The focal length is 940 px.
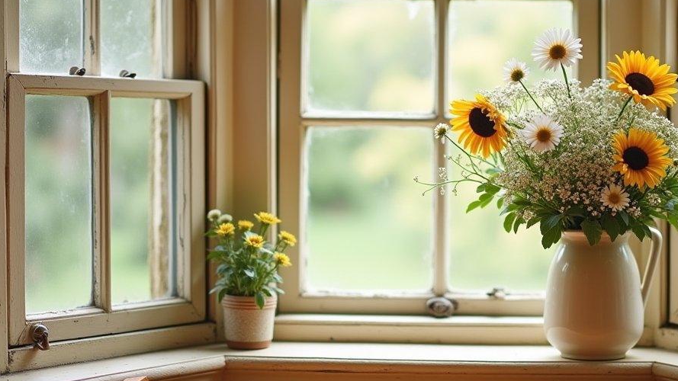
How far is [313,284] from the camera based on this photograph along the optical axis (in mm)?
2426

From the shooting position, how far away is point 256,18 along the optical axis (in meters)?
2.34

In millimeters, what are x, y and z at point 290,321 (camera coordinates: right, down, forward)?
(-118, 323, 2333)

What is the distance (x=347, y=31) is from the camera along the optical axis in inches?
95.1

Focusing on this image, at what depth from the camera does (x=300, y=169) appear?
240 cm

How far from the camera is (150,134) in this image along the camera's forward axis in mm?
2272

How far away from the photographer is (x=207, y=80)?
230 cm

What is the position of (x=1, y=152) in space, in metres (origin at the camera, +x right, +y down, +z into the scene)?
(-0.68, -0.08, 1.97)

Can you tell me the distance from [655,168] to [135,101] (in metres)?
1.19

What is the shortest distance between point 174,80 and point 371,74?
1.62 feet

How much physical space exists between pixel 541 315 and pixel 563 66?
2.14 ft

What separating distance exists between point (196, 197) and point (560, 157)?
2.88 ft

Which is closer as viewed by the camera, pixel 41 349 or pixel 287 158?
pixel 41 349

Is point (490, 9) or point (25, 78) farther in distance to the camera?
point (490, 9)

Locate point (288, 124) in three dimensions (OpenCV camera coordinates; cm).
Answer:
(-13, -17, 240)

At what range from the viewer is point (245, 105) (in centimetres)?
235

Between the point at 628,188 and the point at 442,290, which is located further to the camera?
the point at 442,290

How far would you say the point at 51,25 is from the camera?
6.87 ft

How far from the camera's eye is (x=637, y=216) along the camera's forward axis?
199 centimetres

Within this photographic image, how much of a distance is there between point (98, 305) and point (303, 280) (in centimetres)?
51

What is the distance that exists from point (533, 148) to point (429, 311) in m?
0.60
